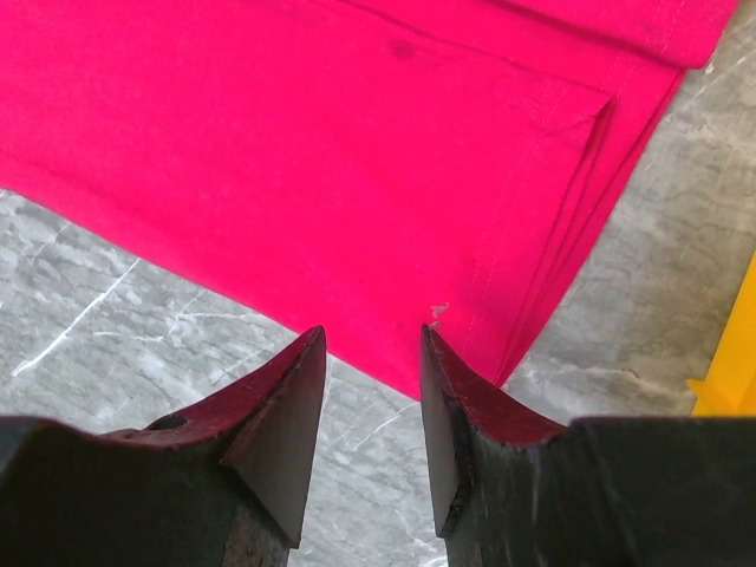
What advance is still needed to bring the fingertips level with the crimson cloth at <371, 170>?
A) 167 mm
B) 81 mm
B
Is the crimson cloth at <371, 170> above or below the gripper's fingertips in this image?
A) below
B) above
B
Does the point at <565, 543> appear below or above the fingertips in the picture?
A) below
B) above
A
